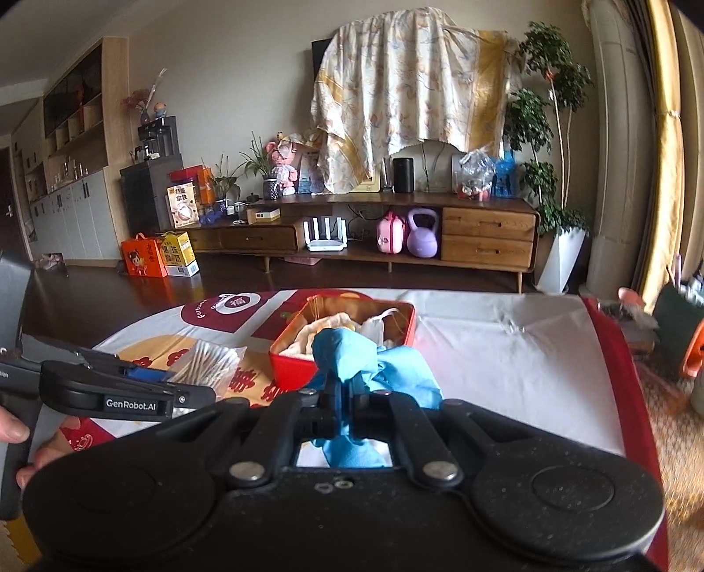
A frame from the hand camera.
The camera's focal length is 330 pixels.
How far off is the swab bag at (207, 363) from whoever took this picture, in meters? The swab bag at (207, 363) sits about 0.24 m away.
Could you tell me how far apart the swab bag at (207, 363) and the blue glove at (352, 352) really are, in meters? Approximately 0.17 m.
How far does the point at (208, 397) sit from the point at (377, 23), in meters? Estimated: 2.00 m.
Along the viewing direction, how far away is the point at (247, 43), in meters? About 1.66 m.
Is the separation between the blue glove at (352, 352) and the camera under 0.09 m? no
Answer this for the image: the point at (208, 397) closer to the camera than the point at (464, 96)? yes
